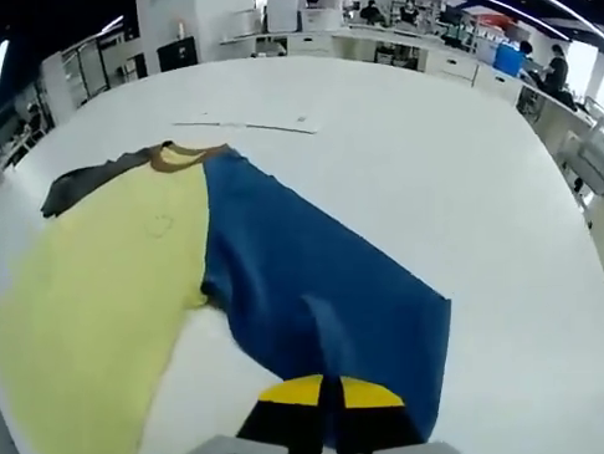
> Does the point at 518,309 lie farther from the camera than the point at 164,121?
No
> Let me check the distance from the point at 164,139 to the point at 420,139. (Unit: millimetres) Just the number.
426
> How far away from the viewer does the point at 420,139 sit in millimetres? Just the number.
353
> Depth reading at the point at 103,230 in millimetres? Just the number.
251
